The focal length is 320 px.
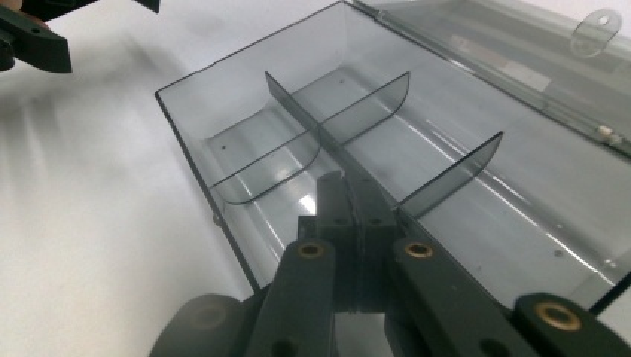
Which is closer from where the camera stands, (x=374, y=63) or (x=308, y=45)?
(x=308, y=45)

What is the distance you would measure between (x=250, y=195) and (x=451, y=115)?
0.121m

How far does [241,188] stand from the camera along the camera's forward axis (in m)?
0.175

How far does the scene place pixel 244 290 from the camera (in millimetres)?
143

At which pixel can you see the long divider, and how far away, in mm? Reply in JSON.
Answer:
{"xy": [328, 146], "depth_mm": 165}

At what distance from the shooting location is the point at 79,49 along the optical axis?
1.029ft

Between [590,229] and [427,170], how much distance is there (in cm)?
7.0

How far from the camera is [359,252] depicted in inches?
3.01

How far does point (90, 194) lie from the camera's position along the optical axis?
0.196 m

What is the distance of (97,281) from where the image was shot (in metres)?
0.160

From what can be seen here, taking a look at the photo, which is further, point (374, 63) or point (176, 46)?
point (176, 46)

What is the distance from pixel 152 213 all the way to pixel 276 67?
11.1cm

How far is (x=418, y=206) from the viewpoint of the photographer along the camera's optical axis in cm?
13.8

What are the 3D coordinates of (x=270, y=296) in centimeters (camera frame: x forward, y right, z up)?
(5.7, -0.8, -2.1)

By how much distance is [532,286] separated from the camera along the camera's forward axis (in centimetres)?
12.6

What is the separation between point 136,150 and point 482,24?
10.01 inches

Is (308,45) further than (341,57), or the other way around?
(341,57)

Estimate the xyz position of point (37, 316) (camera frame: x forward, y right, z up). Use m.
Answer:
(0.155, -0.134, -0.067)
